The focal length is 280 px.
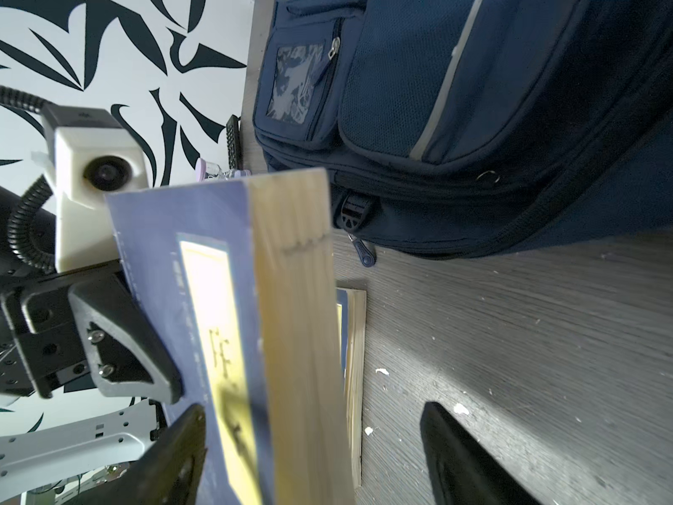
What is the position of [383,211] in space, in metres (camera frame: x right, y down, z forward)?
(0.039, -0.032, 0.243)

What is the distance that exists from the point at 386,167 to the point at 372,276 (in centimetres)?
11.0

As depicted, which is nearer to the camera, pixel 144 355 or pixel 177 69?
pixel 144 355

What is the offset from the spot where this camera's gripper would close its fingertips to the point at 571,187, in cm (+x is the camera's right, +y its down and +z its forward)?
(10.9, -7.8, 3.7)

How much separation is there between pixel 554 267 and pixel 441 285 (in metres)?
0.073

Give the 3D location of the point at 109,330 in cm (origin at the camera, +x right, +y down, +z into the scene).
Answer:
(-11.0, 3.5, 12.9)

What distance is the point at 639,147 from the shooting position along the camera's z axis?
114 mm

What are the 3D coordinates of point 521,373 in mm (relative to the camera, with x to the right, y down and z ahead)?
(116, 72, 187)

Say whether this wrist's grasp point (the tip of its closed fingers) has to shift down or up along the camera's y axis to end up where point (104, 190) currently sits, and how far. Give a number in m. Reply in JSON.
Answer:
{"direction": "up", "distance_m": 0.079}

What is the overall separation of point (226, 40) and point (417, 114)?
26.03 inches

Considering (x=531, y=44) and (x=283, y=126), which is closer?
(x=531, y=44)

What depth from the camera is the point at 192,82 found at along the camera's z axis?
617mm

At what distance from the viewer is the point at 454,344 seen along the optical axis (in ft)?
0.726

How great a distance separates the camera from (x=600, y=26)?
125 mm

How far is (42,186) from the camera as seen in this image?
14.7 cm

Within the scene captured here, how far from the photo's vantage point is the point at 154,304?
0.115 m

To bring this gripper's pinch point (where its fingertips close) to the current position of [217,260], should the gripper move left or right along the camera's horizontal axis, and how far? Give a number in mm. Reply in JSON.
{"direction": "left", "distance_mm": 22}

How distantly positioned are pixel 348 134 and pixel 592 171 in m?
0.156

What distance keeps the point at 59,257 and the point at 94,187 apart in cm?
5.2

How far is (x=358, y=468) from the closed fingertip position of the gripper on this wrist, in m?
0.244

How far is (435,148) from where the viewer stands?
17.4 centimetres

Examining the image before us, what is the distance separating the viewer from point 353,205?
26.5cm

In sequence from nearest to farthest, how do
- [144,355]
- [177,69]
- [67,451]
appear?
[144,355] → [67,451] → [177,69]

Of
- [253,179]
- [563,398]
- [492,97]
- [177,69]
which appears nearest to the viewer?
[253,179]

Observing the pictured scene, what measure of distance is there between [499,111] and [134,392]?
0.231 metres

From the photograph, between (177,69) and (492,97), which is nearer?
(492,97)

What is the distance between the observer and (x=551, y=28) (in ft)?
0.424
